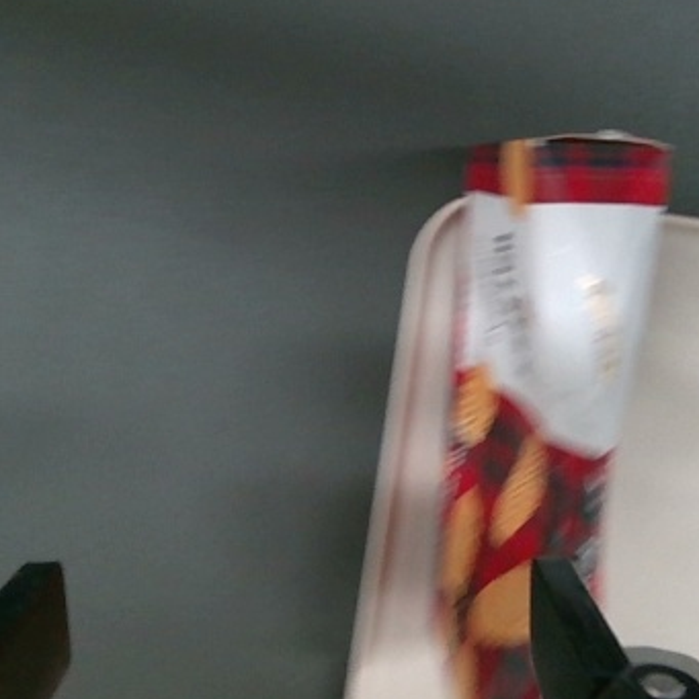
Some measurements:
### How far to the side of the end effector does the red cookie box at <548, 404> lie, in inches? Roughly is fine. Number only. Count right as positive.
+3

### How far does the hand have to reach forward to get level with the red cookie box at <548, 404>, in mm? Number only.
80

